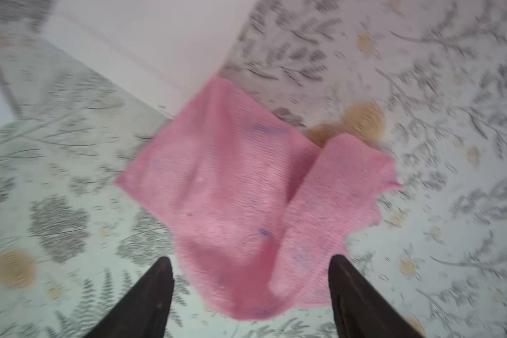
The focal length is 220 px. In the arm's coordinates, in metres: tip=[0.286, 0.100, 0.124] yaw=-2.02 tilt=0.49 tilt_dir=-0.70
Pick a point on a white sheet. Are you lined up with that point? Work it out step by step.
White sheet: at (159, 19)
Going straight down, the gripper lands at: (235, 206)
Gap right in the picture ≈ -0.072 m
Gap up in the picture ≈ 0.163 m
Picture right, in the arm's axes = (cos(yaw), sin(yaw)) = (cos(-2.02), sin(-2.02)) = (-0.434, -0.901)
Picture up, in the arm's axes = (-sin(yaw), cos(yaw)) = (0.901, -0.434)
Move = gap right × picture right + gap up × picture up = -0.072 × (-0.434, -0.901) + 0.163 × (0.901, -0.434) = (0.178, -0.006) m
Goal = tip + move = (0.286, 0.100) + (0.178, -0.006) = (0.464, 0.094) m
Length of the move = √(0.178² + (-0.006)²) = 0.178 m
Lined up (within 0.02 m)? 0.178 ≥ 0.02, so no
